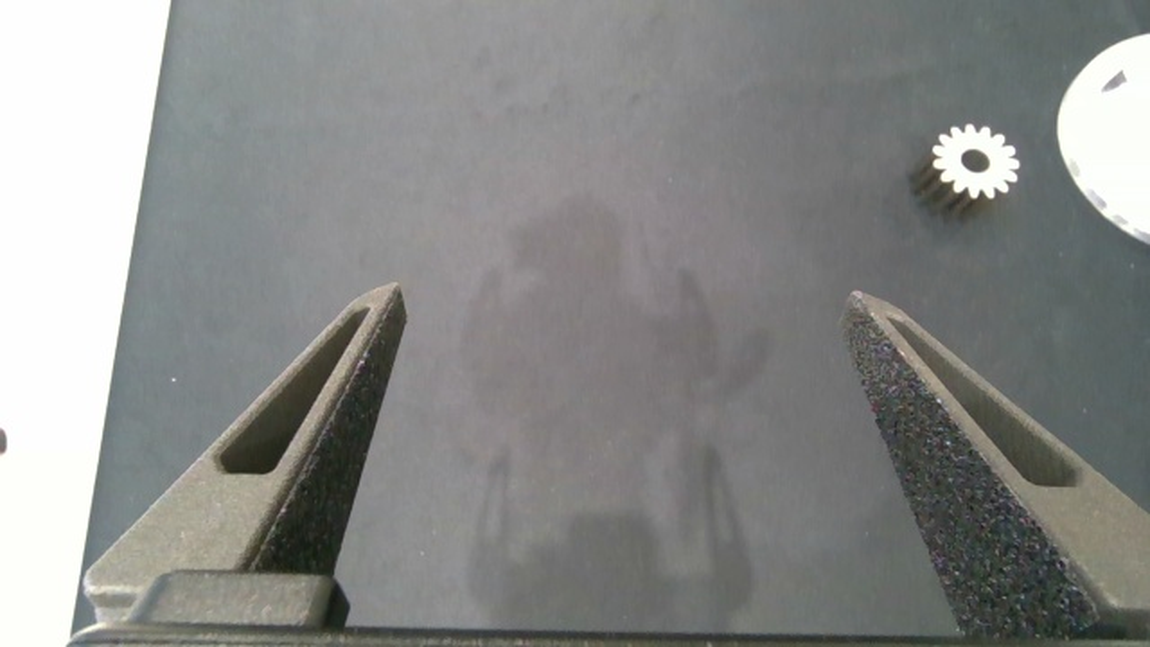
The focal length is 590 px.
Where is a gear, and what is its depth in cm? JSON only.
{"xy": [967, 169], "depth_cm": 30.0}
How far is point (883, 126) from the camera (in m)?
0.338
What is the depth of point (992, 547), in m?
0.078
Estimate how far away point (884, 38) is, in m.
0.355
